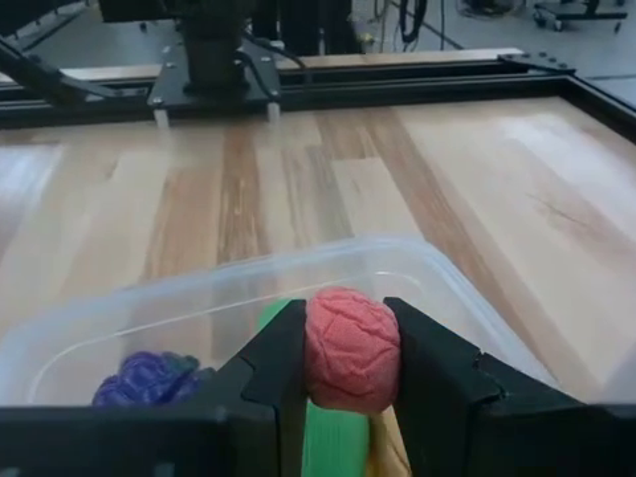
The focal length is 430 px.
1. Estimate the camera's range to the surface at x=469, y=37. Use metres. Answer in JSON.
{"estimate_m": 3.762}
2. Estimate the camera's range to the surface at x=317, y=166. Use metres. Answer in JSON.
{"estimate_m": 0.352}
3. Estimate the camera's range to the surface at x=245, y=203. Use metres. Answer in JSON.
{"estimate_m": 0.309}
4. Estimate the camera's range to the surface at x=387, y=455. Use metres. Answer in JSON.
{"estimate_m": 0.133}
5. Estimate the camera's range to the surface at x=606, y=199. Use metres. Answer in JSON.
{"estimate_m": 0.318}
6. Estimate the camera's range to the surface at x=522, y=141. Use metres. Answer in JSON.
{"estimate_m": 0.390}
